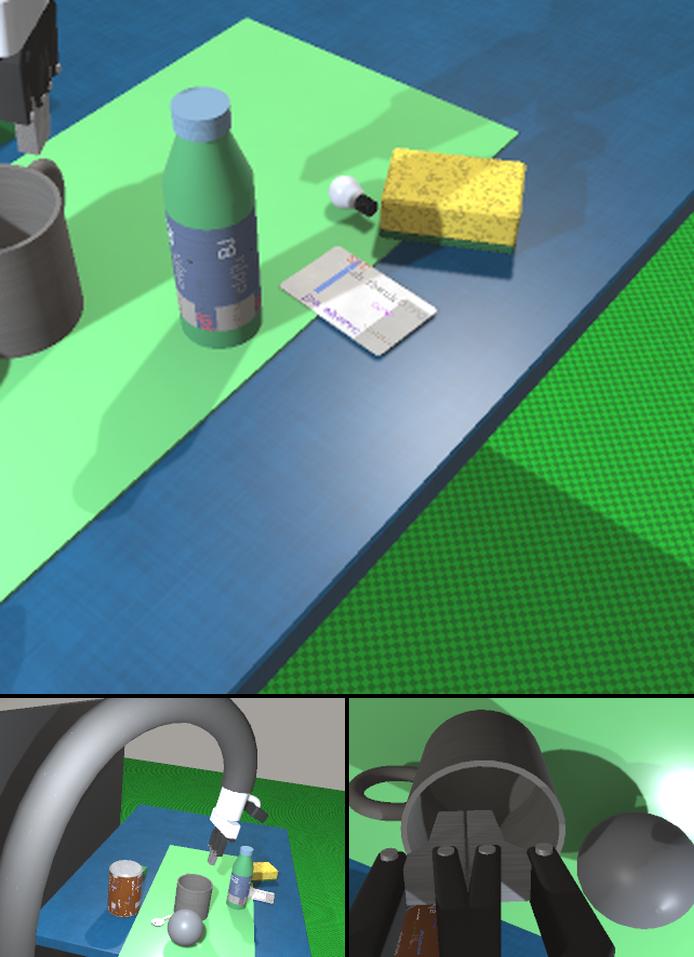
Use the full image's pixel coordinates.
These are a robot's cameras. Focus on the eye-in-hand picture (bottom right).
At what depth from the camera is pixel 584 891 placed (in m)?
0.265

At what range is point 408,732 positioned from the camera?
0.241 metres

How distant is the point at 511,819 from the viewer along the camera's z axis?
0.268 m

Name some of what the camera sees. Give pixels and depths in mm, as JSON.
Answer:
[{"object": "ball", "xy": [640, 870], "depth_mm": 234}, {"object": "mug", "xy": [470, 786], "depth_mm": 262}]

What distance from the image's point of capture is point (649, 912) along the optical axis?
24.0 cm

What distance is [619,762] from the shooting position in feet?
0.878
